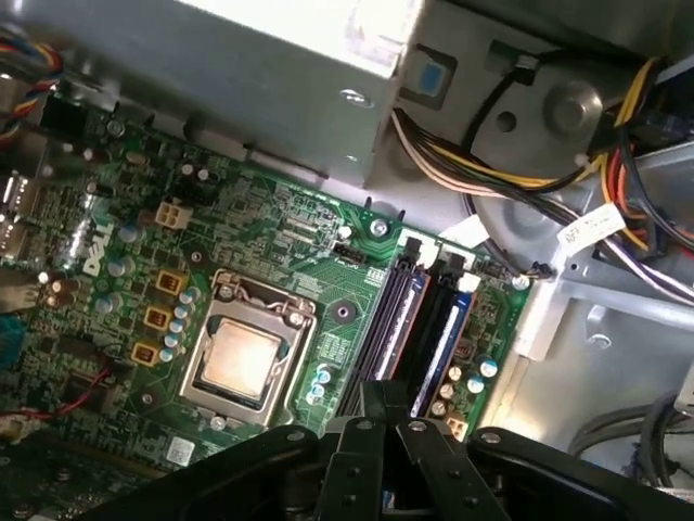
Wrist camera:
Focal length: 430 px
**What distance is the surface at <95, 442> from the camera at? Reply in plain English.**
21.3 cm, roughly.

**What distance is the surface at <547, 339> from the camera at? Reply in plain English.**
21.2 cm, roughly.

**What distance is the surface at <550, 286> from the camera at? Reply in plain English.**
21.0 cm, roughly.

**What distance is the surface at <459, 109> from the camera at? Reply in plain English.**
20.7 cm, roughly.

